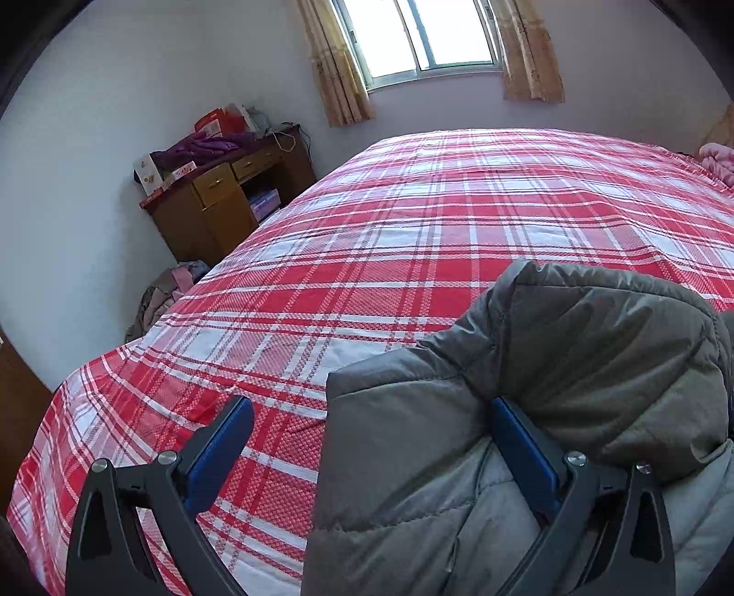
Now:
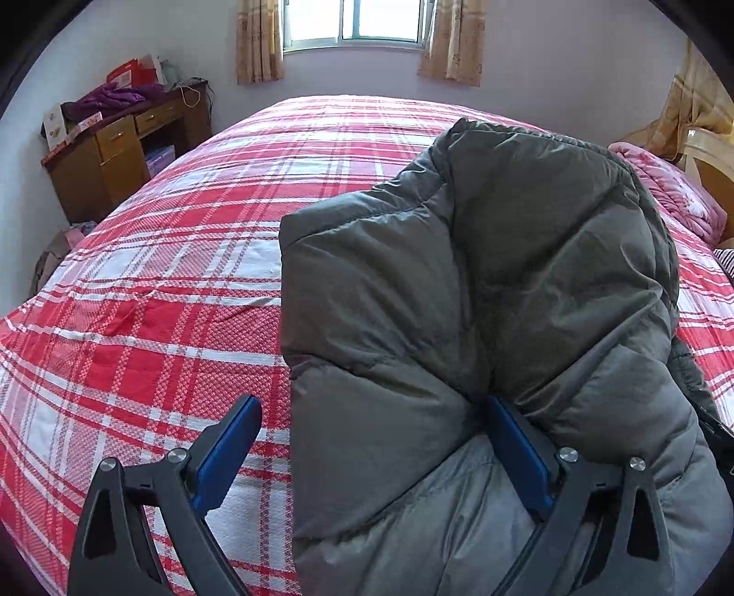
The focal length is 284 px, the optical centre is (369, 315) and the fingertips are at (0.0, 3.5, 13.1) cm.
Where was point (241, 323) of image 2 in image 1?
[312, 439]
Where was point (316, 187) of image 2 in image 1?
[404, 266]
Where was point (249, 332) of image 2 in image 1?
[318, 449]
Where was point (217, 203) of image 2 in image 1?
[301, 285]
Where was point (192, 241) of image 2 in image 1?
[274, 332]
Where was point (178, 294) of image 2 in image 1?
[256, 394]
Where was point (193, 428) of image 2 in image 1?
[256, 526]
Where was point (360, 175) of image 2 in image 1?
[452, 246]
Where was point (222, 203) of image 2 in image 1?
[307, 285]
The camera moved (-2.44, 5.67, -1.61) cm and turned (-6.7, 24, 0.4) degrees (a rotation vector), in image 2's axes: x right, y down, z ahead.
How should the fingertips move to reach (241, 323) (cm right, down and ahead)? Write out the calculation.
Same point in image 1: (312, 439)
Lens distortion: too large to triangulate
Depth ~ 15.9 cm
Right of the camera ~ -7.7 cm
Down from the camera ~ 0.5 cm
From the fingertips = (right, down, depth) - fingertips = (-7.7, 0.5, 15.9) - (0.0, 3.5, 13.1) = (-7.7, -3.0, 2.8) cm
Would the fingertips close on that exact spot? no
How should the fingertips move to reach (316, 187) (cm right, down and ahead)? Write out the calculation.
Same point in image 1: (404, 266)
Lens distortion: too large to triangulate
Depth ~ 28.0 cm
Right of the camera ~ -5.8 cm
Down from the camera ~ -13.8 cm
From the fingertips = (right, down, depth) - fingertips = (-5.8, -13.8, 28.0) - (0.0, 3.5, 13.1) = (-5.8, -17.3, 14.9) cm
Would the fingertips close on that exact spot? no
